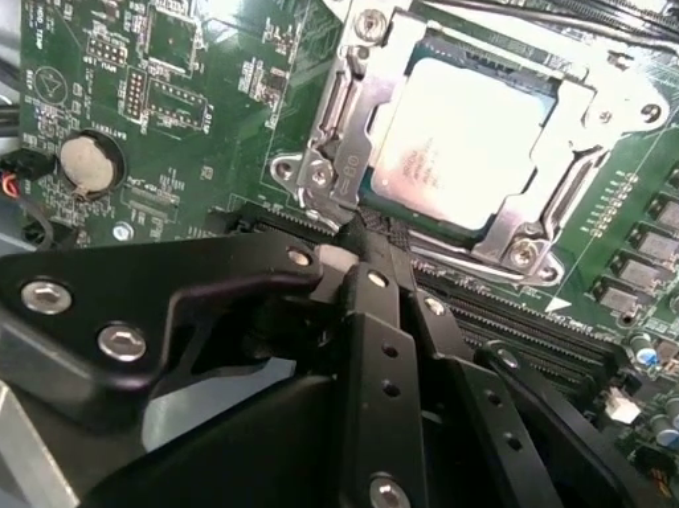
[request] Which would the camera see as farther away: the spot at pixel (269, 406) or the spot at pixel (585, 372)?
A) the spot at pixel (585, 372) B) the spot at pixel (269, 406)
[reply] A
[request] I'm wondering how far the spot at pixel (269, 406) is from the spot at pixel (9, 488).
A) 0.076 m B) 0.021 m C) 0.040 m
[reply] C
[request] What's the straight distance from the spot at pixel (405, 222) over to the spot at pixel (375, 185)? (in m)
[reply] 0.017 m
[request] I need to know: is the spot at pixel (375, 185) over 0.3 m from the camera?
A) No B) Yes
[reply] A
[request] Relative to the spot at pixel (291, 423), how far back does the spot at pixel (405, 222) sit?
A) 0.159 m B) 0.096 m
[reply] B
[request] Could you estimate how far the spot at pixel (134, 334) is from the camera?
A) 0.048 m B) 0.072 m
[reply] B
